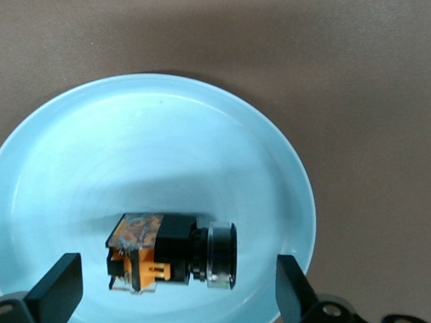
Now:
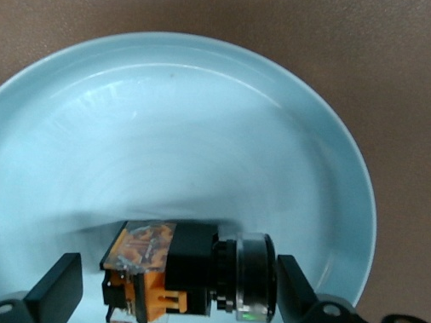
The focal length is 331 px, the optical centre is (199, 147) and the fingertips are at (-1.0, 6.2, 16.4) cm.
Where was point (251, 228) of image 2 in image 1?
[222, 219]
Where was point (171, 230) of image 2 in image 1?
[159, 220]
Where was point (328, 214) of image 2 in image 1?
[281, 208]
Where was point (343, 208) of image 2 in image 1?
[292, 204]
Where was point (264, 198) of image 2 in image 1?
[232, 196]
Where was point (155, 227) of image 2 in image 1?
[147, 218]
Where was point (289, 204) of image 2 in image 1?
[251, 201]
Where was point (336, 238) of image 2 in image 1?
[288, 227]
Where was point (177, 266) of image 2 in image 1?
[163, 245]
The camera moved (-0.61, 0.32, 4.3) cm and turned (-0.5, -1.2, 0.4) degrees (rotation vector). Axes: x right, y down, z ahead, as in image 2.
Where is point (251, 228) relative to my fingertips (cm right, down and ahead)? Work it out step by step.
Match in image 1: (222, 219)
Lens distortion: small
Corrected for the turn = (222, 219) rotated by (0.5, 1.2, -0.4) degrees = (229, 216)
Shift in x = 229 − 251 = -22 px
Pixels from centre = 229 − 199 = 30 px
Depth = (focal length × move right − pixels from centre × move ahead) / shift = (331 × (-0.61) − 30 × 4.3) / (-22) = (-201.91 − 129) / (-22) = -330.91 / (-22) = 15.0 cm
Right of the camera = (x − centre x) × depth / focal length = (251 − 199) × 15.0 / 331 = 2.4 cm
Down from the camera = (y − centre y) × depth / focal length = (228 − 147) × 15.0 / 331 = 3.7 cm
Offset = (right, down, depth) − fingertips = (2.4, 3.7, 15.0) − (-1.0, 6.2, 16.4) = (3.4, -2.5, -1.4) cm
Would the fingertips close on that exact spot? no
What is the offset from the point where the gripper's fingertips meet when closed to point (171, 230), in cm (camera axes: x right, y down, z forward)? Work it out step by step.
Match in image 1: (159, 220)
Lens distortion: small
Corrected for the turn = (159, 220) rotated by (0.5, 1.2, -0.4) degrees = (167, 217)
Shift in y = 217 − 230 = -13 px
Pixels from centre = 217 − 147 = 70 px
Depth = (focal length × move down − pixels from centre × move ahead) / shift = (331 × 0.32 − 70 × 4.3) / (-13) = (105.92 − 301) / (-13) = -195.08 / (-13) = 15.0 cm
Right of the camera = (x − centre x) × depth / focal length = (171 − 199) × 15.0 / 331 = -1.3 cm
Down from the camera = (y − centre y) × depth / focal length = (230 − 147) × 15.0 / 331 = 3.8 cm
Offset = (right, down, depth) − fingertips = (-1.3, 3.8, 15.0) − (-1.0, 6.2, 16.4) = (-0.3, -2.4, -1.4) cm
Would the fingertips close on that exact spot? no
